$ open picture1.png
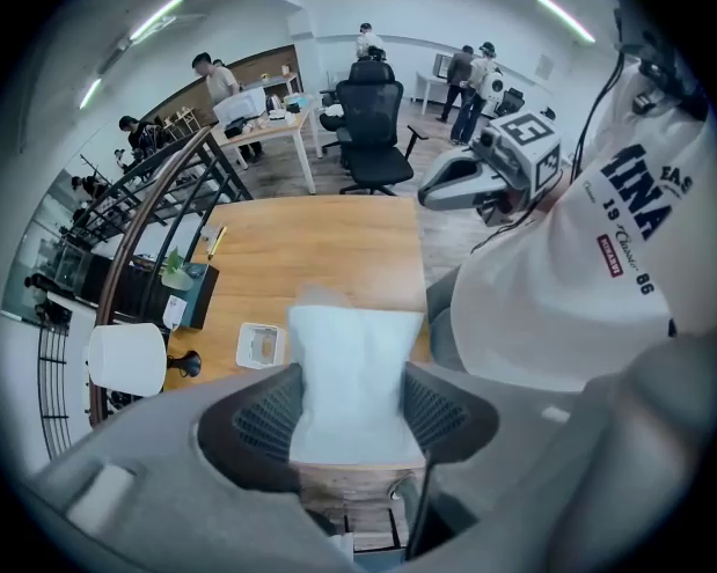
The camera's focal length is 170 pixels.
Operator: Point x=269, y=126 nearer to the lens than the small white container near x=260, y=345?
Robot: No.
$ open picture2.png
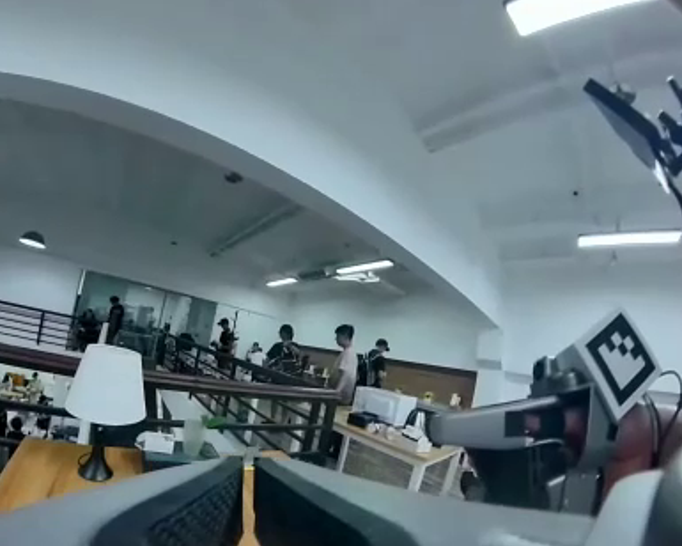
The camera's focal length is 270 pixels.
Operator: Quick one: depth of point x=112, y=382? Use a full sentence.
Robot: The estimated depth of point x=112, y=382 from the camera is 44.1cm.
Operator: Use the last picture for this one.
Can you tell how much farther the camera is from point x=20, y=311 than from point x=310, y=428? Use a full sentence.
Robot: Behind point x=310, y=428, at a greater camera distance, sits point x=20, y=311, by 126.9cm.
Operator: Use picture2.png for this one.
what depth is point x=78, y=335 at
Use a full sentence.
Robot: Point x=78, y=335 sits 354.6cm from the camera.
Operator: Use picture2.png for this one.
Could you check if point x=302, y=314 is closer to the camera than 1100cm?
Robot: Yes.
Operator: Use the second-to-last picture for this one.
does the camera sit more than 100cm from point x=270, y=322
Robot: No.
